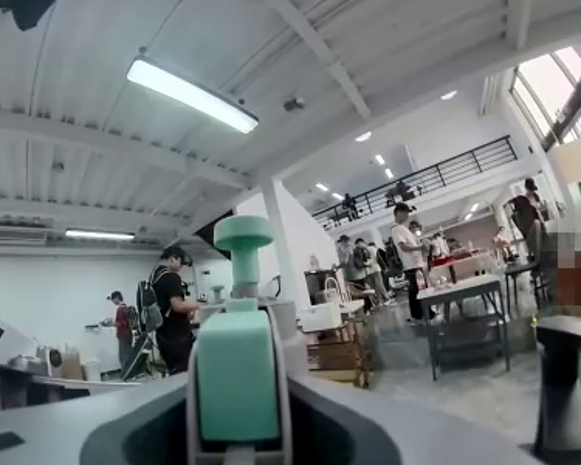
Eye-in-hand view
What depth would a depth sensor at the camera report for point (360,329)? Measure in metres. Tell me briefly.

It's 2.24m away.

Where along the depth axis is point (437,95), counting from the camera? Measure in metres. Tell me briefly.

Point (437,95) sits about 2.26m away.

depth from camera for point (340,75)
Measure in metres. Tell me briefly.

I'd estimate 1.94m.

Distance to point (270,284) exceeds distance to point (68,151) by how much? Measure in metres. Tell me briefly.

1.99m.

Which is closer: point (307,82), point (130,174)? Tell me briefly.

That's point (307,82).

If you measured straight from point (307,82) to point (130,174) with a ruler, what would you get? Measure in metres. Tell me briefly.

It comes to 2.38m.

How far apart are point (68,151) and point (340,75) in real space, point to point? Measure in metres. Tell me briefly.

Close to 2.83m.

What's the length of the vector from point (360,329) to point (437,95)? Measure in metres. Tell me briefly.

Somewhere around 2.60m.

